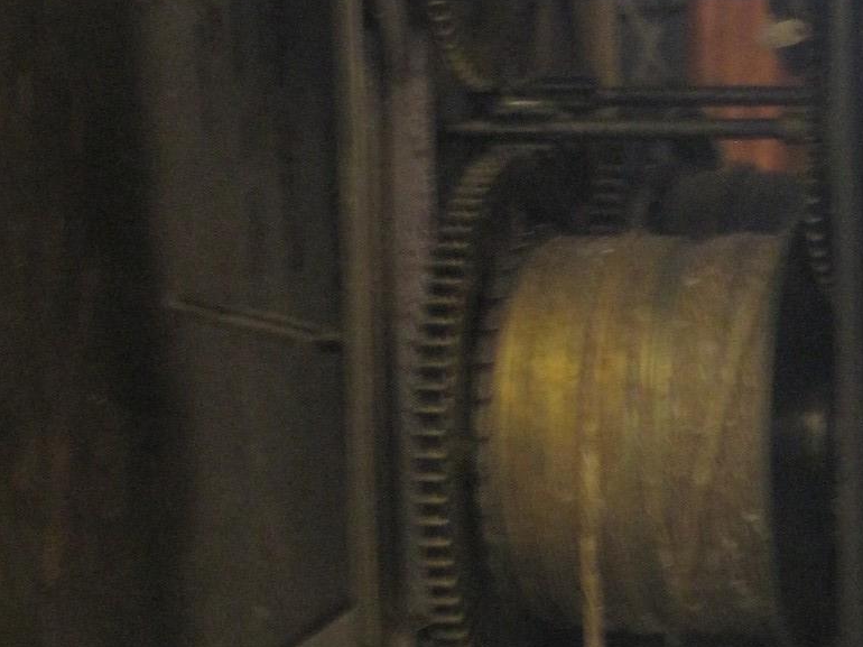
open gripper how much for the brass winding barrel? About 3.8 centimeters.
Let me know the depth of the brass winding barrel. About 50.8 centimeters.
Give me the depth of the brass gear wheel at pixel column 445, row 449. About 51.3 centimeters.
